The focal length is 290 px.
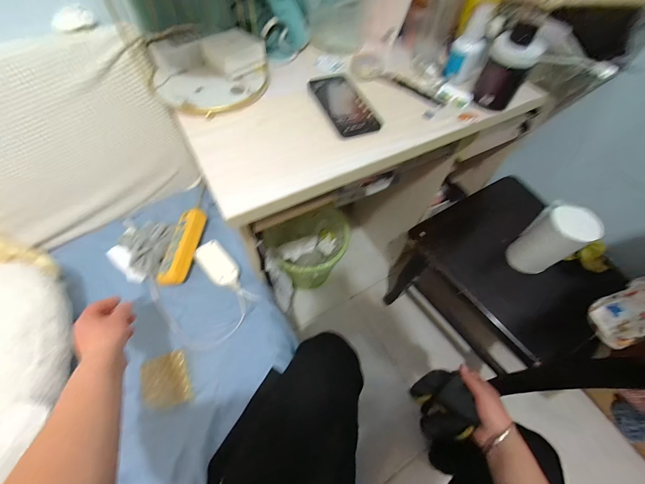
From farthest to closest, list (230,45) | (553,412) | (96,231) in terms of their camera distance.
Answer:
1. (553,412)
2. (96,231)
3. (230,45)

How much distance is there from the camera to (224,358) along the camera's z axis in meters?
0.531

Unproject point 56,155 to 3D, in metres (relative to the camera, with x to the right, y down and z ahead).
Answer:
(-0.504, -0.164, 0.544)

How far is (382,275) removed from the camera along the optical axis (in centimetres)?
118.0

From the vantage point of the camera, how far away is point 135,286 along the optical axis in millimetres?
624

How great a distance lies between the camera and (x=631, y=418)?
22.90 inches

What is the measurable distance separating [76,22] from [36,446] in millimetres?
591

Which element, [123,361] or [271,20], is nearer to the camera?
[123,361]

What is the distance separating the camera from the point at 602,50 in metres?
0.481

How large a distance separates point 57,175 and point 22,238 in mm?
142

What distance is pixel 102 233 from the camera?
0.629 meters

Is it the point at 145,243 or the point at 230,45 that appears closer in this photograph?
the point at 230,45

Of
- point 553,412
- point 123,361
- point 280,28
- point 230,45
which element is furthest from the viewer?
point 553,412

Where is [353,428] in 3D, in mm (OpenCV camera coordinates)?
(53, 319, 490)

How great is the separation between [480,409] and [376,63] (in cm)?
61.8

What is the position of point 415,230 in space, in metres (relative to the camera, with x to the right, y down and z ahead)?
(0.243, -0.030, 0.749)

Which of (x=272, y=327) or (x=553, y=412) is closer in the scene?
(x=272, y=327)

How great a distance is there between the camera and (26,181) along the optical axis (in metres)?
0.535

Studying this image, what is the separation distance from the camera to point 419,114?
1.584 ft

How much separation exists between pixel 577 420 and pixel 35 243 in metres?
1.716

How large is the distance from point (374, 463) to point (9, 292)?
989 mm

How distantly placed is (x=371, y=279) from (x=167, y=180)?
858mm

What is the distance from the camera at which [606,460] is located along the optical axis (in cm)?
102.1
